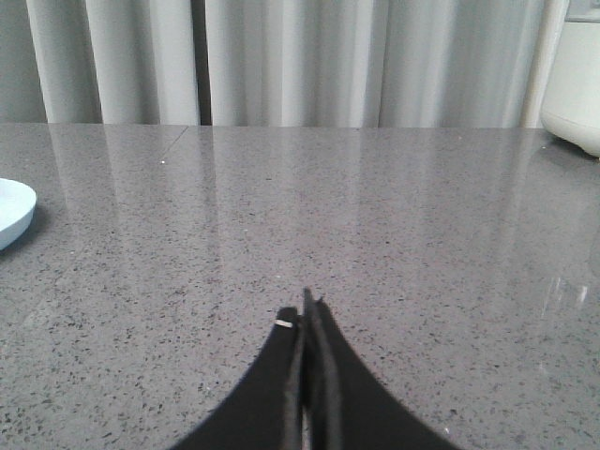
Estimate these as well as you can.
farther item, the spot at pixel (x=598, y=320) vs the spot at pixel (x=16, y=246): The spot at pixel (x=16, y=246)
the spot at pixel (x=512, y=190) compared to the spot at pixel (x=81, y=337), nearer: The spot at pixel (x=81, y=337)
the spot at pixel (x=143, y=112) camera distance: 77.7 cm
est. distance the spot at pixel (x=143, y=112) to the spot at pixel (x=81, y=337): 58.5 cm
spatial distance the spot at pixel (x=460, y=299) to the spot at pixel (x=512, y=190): 24.0 cm
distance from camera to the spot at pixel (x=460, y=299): 30.1 cm
